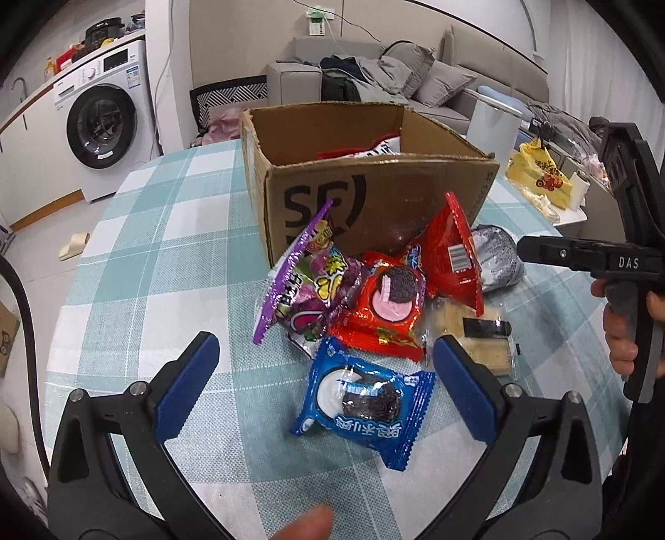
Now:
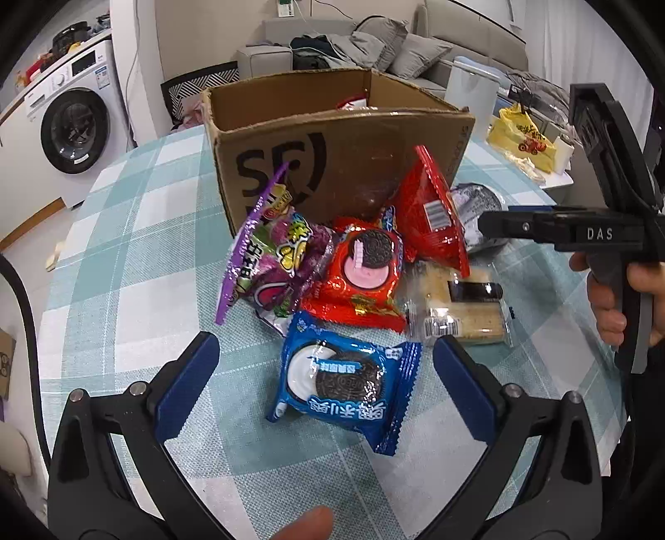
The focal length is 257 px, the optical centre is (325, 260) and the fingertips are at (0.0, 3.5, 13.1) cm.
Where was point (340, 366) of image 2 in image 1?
[365, 389]
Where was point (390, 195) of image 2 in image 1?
[417, 234]
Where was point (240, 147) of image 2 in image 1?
[289, 182]
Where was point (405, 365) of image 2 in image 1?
[419, 392]
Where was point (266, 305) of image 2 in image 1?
[300, 330]
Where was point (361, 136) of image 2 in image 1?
[398, 179]
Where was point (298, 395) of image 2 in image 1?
[326, 413]
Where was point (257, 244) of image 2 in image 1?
[297, 274]
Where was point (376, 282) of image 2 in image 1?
[400, 315]
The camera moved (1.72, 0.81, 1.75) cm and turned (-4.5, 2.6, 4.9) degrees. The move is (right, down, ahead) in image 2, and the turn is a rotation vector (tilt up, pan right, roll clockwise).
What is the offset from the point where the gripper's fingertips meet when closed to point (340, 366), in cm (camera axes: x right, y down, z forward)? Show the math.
Same point in image 1: (365, 389)
Lens distortion: too large to triangulate
Depth by eye ≈ 14.5 cm
Right of the camera ≈ 0.9 cm
Down from the camera ≈ 6.4 cm
Offset = (right, down, depth) - fingertips = (0.9, 6.4, 14.5) - (0.0, 3.5, 13.1) = (0.9, 2.9, 1.4) cm
Would closing now pinch that exact spot? no
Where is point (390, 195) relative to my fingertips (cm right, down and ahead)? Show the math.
Same point in image 1: (417, 234)
Lens distortion: too large to triangulate
Depth by eye ≈ 23.8 cm
Right of the camera ≈ 6.3 cm
Down from the camera ≈ -6.4 cm
Offset = (right, down, depth) - fingertips = (6.3, -6.4, 23.8) - (0.0, 3.5, 13.1) = (6.3, -9.9, 10.7) cm
Would closing now pinch that exact spot? no
